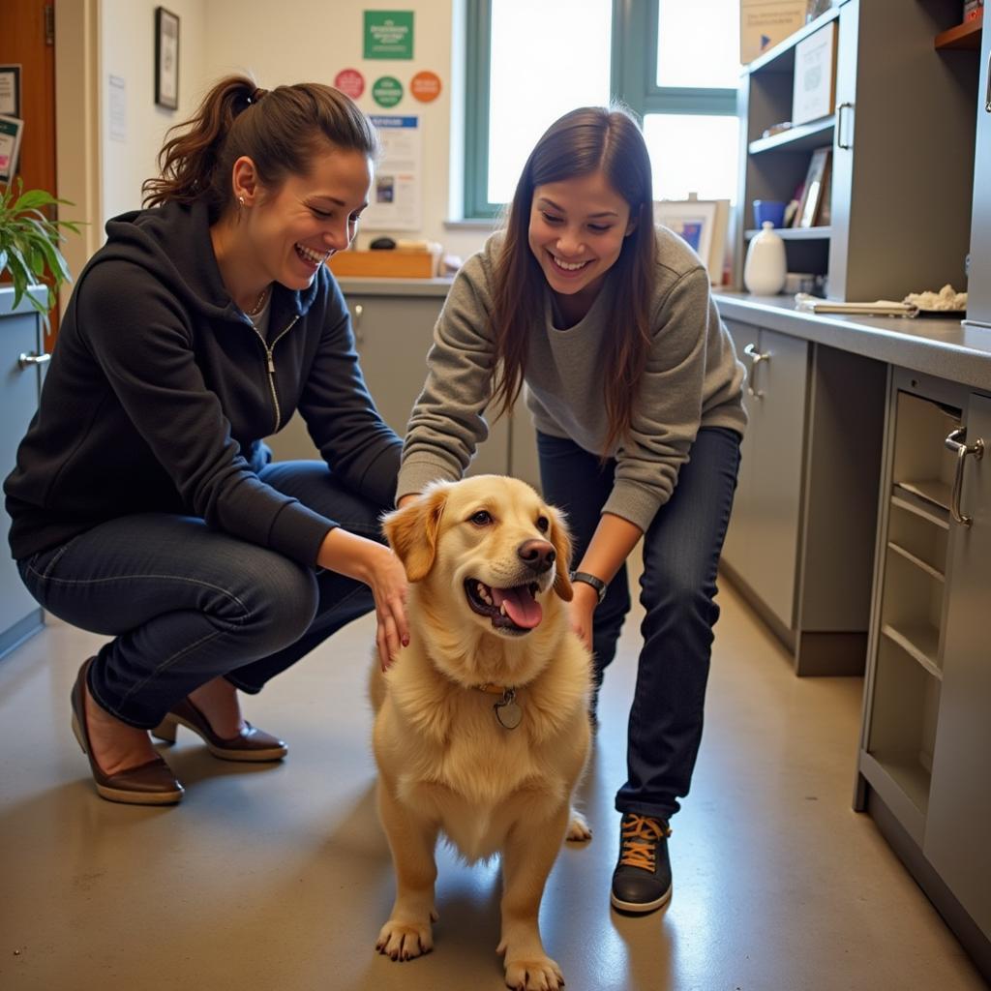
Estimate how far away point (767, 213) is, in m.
3.94
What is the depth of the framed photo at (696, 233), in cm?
448.8
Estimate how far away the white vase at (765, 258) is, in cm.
373.2
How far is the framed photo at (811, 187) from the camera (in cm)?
363.3
